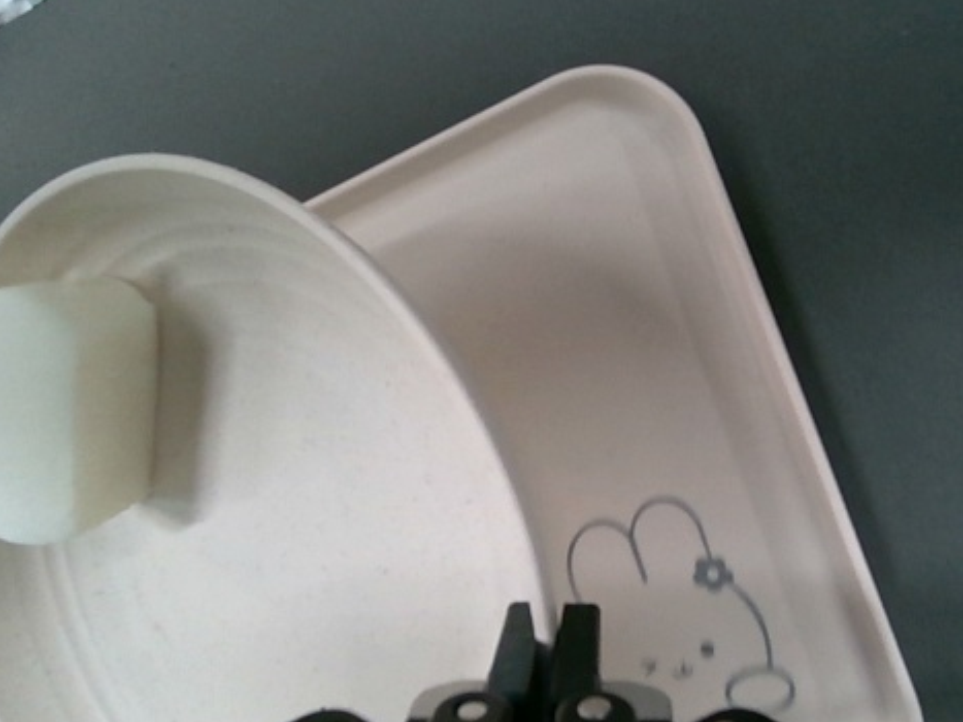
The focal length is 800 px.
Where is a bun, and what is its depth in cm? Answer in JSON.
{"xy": [40, 409], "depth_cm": 18.0}
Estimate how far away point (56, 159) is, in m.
0.30
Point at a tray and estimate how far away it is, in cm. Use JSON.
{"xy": [607, 296], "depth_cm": 23.1}
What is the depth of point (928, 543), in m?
0.20
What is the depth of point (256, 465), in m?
0.20
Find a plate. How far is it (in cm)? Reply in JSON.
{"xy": [297, 566], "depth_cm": 19.4}
